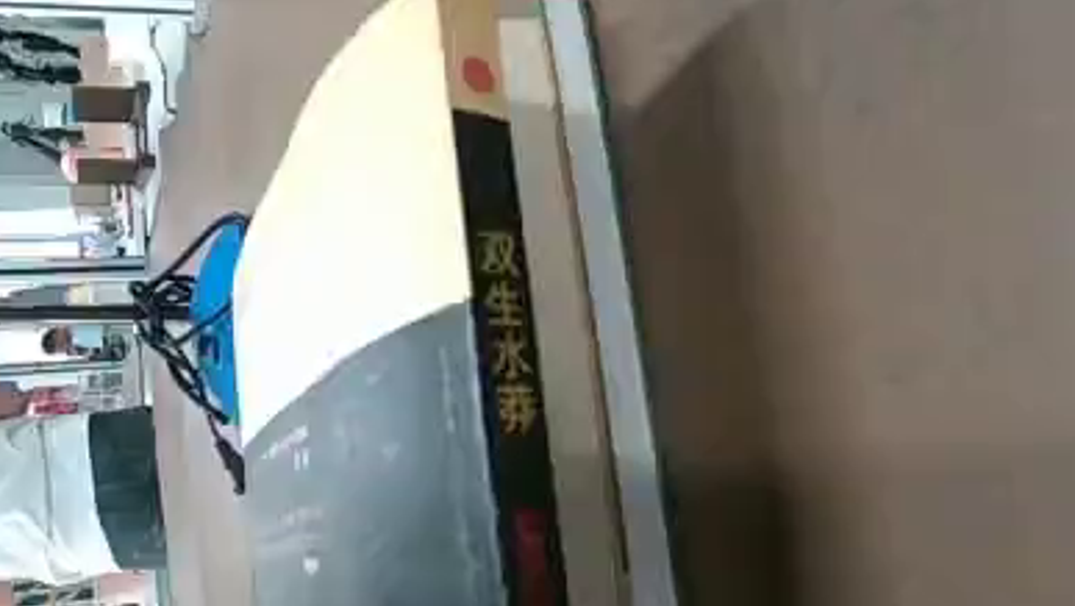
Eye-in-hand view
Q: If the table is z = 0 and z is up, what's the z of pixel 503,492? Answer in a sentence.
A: It's 0.045 m up.
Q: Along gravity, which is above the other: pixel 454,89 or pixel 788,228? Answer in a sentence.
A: Pixel 454,89 is higher.
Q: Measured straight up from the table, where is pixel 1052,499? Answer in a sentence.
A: It's 0.000 m up.
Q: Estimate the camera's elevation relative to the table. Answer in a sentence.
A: The camera is at 0.097 m.
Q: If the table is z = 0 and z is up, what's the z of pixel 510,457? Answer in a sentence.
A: It's 0.044 m up.
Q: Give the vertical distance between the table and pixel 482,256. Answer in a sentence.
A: Its height is 0.044 m.
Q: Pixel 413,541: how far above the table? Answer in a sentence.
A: Its height is 0.052 m.
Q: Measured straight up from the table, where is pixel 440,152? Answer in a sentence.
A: Its height is 0.048 m.
